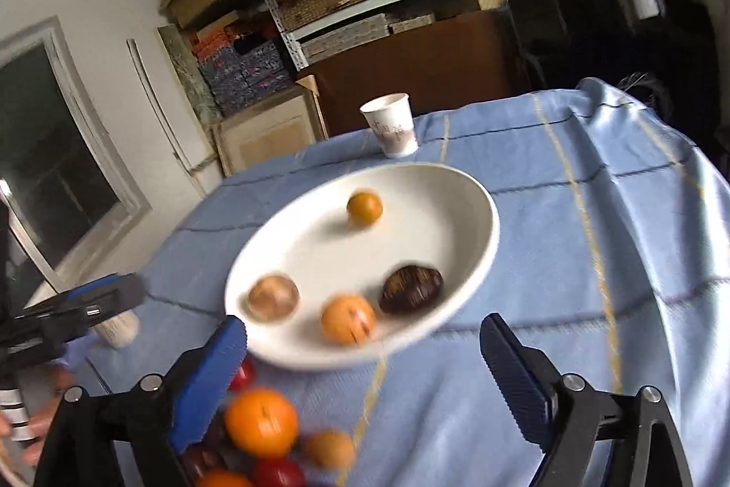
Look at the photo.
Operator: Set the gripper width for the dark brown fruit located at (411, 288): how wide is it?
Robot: 41 millimetres
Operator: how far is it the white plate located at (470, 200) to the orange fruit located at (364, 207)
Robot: 107 millimetres
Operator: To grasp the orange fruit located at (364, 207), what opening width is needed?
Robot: 38 millimetres
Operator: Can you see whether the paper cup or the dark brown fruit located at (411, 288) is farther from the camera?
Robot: the paper cup
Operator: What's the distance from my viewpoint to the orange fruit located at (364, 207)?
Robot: 321 millimetres
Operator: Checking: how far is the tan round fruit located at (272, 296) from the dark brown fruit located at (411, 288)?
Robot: 116 millimetres
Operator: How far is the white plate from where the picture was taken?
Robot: 274 millimetres
